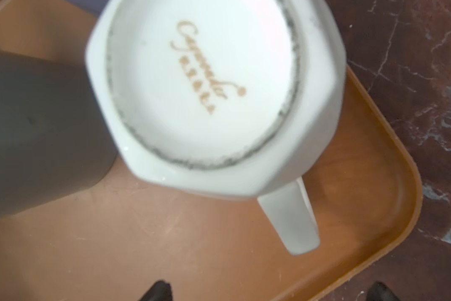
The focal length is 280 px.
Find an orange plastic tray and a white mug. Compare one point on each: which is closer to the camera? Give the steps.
Orange plastic tray: at (57, 267), depth ≈ 19.8 cm
White mug: at (217, 52), depth ≈ 6.8 cm
Compare the depths: 6.8 < 19.8
Answer: white mug
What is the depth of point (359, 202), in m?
0.17
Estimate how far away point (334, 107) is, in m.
0.07
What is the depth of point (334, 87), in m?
0.07
